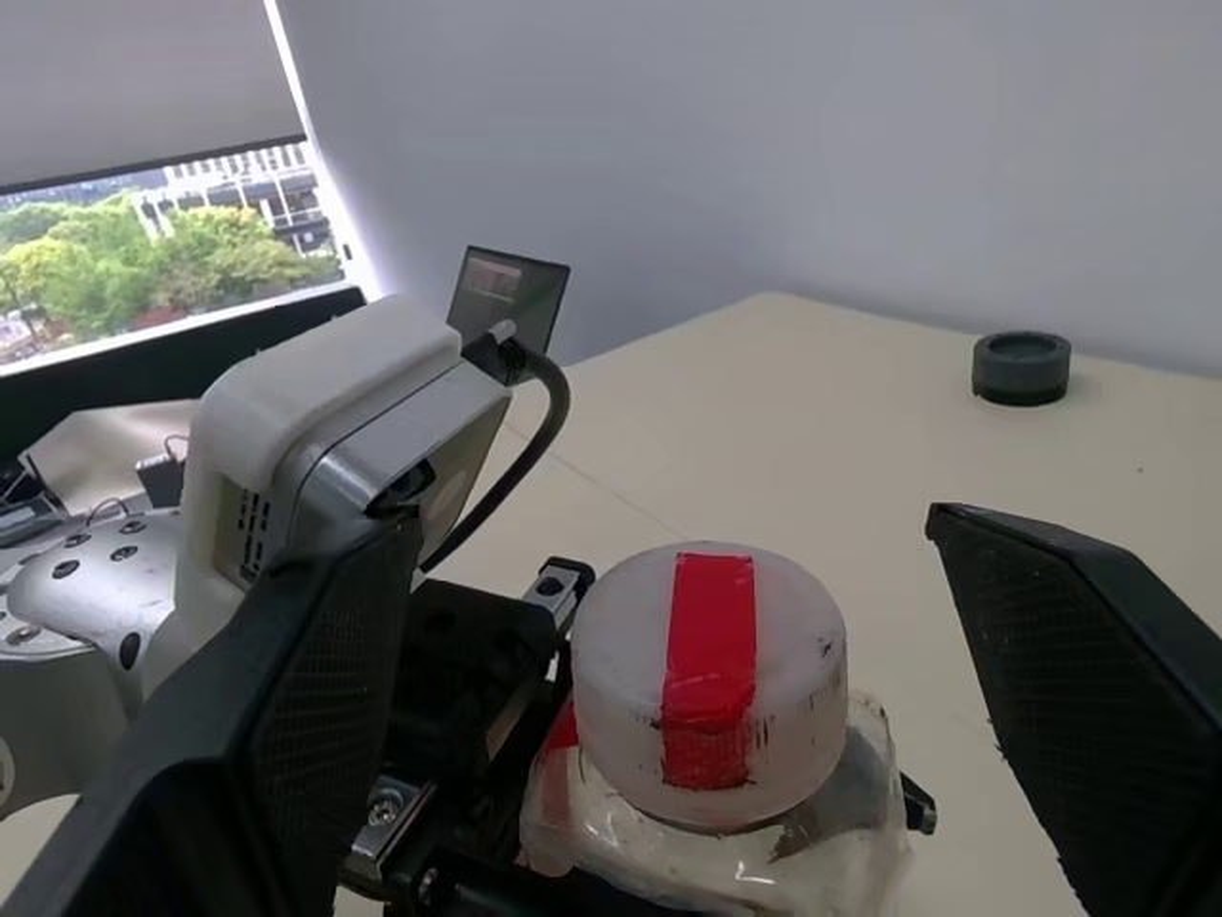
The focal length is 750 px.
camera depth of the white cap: 0.09 metres.
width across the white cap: 0.04 metres.
